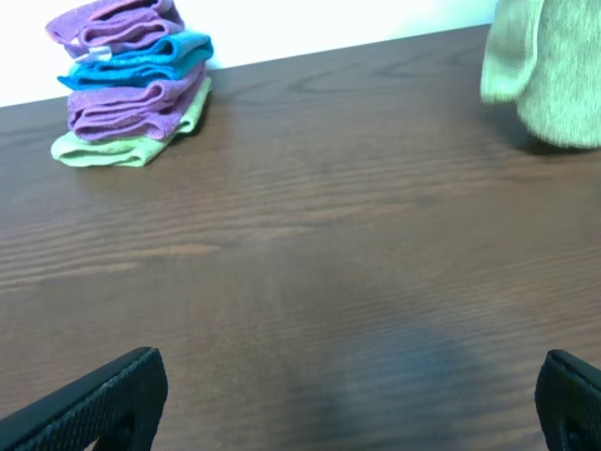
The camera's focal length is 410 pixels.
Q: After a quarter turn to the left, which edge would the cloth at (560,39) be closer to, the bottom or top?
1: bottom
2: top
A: 2
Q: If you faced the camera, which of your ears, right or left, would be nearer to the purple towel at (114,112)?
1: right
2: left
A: 1
